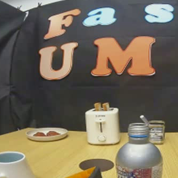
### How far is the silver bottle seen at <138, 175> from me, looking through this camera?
Looks like 19.3 centimetres.

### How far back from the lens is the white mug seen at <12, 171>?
Its depth is about 26.9 centimetres.

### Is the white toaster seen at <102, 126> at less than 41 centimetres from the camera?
no

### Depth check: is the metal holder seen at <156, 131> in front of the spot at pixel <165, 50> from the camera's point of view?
yes

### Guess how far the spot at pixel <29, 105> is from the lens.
About 115.8 centimetres from the camera.

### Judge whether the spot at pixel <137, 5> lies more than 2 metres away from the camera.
no

